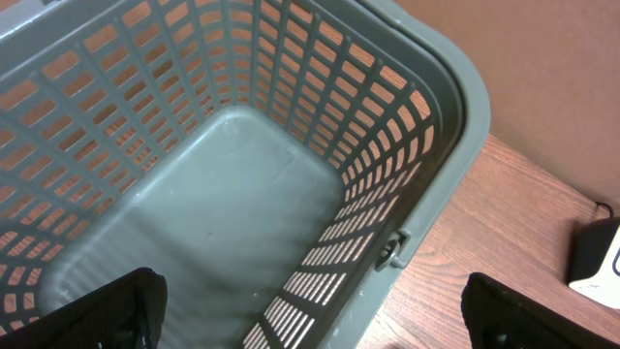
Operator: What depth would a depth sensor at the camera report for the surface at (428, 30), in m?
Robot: About 0.240 m
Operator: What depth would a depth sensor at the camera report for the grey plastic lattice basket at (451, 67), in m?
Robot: About 0.232 m
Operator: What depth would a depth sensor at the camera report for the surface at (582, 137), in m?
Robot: About 0.490 m
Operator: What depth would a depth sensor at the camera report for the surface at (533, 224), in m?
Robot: About 0.524 m
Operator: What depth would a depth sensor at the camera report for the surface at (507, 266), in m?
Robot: About 0.492 m
